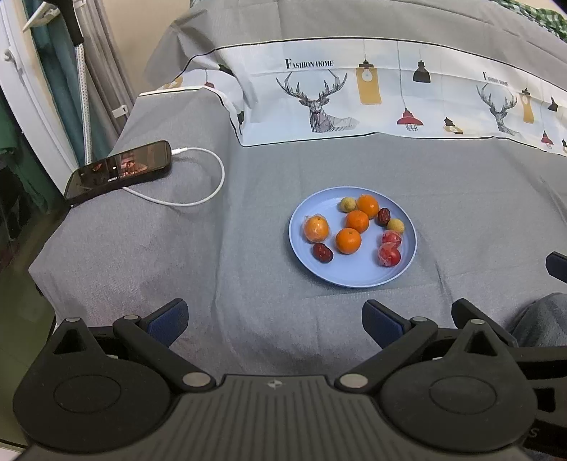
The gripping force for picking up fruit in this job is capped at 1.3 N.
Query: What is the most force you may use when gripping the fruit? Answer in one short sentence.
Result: I may use at most 1.3 N when gripping the fruit.
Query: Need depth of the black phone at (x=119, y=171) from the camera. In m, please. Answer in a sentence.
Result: By my estimate, the black phone at (x=119, y=171) is 0.304 m from the camera.
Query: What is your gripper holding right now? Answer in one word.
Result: Nothing
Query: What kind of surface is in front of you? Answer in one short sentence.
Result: It is a table covered with a grey cloth, with a printed runner lying across it.
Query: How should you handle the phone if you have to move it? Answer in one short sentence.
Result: Grip it gently by its edges and take care not to tug the white cable.
